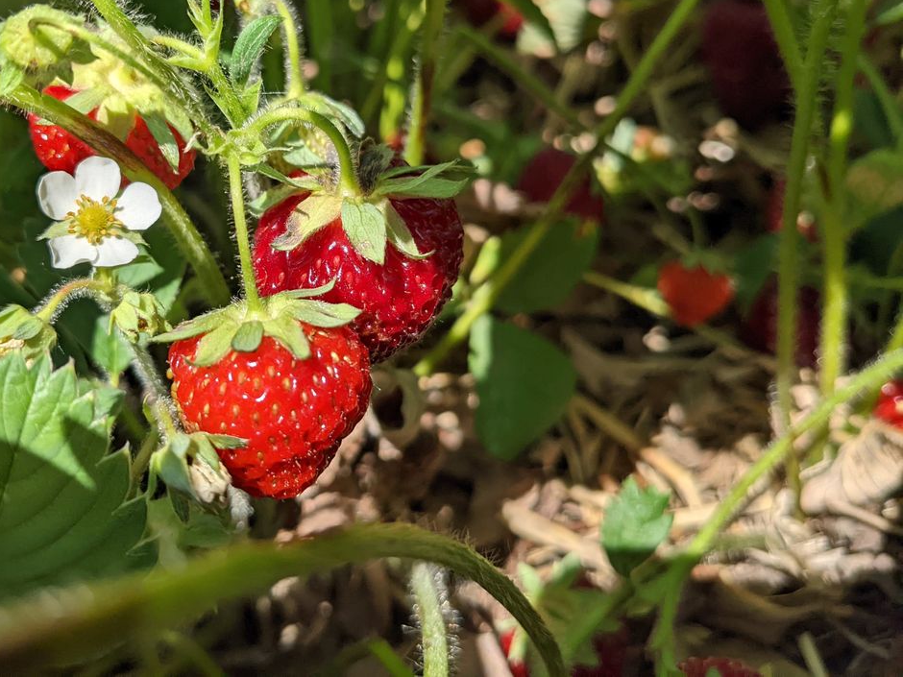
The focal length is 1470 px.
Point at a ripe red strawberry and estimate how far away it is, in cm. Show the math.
Location: (366, 279)
Opposite edges: (256, 256), (453, 279)
Apparent span = sqrt((453 - 256)^2 + (279 - 256)^2) = 198 px
Real span ≈ 2.8 cm
Depth = focal length * real span / apparent span = 1470 * 2.8 / 198 = 20.8 cm
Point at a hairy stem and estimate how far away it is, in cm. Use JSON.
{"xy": [581, 165], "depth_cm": 26.8}
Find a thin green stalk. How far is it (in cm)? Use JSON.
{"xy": [840, 158], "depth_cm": 24.5}
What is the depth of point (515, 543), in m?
0.271
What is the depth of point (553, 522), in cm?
27.4
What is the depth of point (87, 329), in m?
0.239
